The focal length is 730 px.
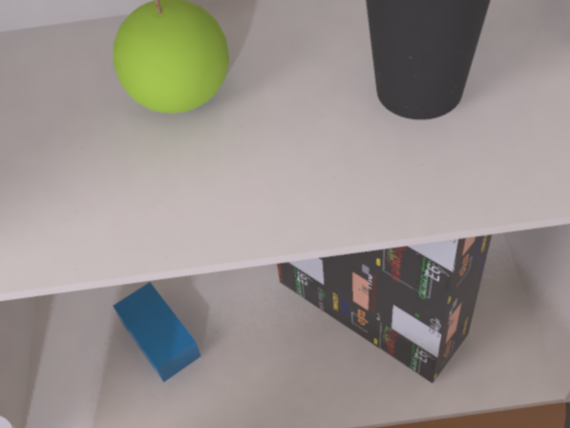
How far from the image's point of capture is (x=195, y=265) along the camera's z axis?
1.281 ft

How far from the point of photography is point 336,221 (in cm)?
40.1

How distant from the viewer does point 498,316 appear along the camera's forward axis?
0.638m

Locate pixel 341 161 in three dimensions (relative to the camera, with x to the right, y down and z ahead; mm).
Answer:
(33, -30, 426)

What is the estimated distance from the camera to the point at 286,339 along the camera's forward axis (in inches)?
25.23

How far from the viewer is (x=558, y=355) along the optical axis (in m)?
0.591

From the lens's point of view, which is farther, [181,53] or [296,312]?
[296,312]

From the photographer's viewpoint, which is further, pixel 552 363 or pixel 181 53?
pixel 552 363

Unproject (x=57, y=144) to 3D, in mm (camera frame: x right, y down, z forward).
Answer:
(-141, -43, 454)

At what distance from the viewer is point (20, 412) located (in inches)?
24.16

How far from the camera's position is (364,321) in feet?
2.006

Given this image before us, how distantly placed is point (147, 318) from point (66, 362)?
85mm

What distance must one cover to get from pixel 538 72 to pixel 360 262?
184 millimetres

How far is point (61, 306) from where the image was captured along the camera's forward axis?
0.680m

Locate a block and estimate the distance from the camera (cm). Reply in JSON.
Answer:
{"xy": [157, 331], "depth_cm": 62.4}

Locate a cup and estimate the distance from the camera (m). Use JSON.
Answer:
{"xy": [428, 3], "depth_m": 0.364}

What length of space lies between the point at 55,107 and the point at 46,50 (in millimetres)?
62

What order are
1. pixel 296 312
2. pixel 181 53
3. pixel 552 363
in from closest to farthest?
1. pixel 181 53
2. pixel 552 363
3. pixel 296 312

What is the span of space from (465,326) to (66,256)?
34.0 centimetres
